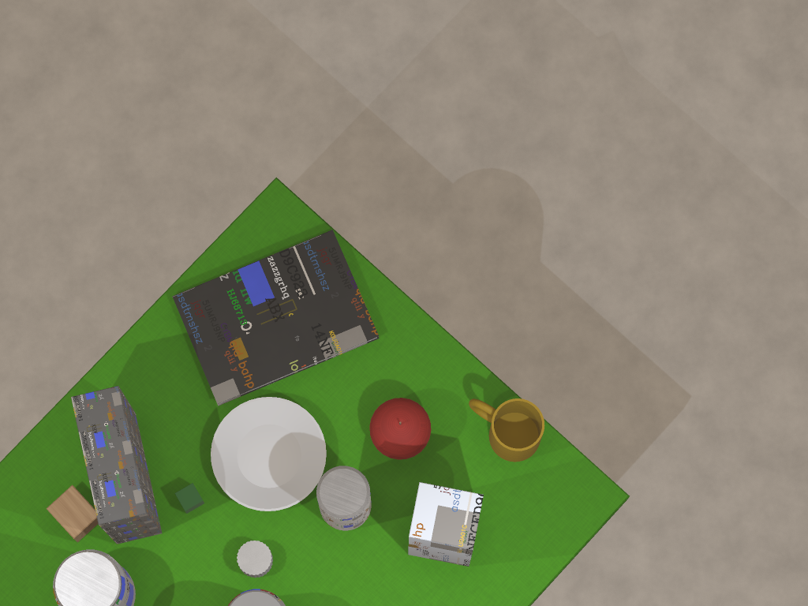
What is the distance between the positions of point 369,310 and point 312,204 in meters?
0.692

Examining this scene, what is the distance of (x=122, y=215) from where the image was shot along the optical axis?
151.19 inches

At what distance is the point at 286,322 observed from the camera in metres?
3.160

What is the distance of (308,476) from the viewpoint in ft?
10.233

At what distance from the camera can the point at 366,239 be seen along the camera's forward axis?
3832 millimetres

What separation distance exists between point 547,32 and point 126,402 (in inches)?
46.56

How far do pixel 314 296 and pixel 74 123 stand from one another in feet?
2.816

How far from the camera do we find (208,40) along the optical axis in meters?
3.902

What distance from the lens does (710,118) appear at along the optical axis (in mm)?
3875

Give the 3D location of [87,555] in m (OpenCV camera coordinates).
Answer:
(-0.384, 0.305, 2.968)

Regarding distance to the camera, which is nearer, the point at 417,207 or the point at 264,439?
the point at 264,439

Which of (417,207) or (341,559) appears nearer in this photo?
(341,559)

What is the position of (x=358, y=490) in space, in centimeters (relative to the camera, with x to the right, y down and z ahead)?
(-5.6, 23.0, 300.6)

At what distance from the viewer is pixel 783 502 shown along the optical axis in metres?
3.743

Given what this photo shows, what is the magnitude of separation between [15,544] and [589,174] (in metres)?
1.194

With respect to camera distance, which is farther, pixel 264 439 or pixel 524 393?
pixel 524 393

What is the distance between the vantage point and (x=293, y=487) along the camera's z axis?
3.120 m

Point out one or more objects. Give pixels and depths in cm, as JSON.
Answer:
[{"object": "block", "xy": [74, 513], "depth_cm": 308.2}, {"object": "mug", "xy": [512, 428], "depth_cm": 314.2}]
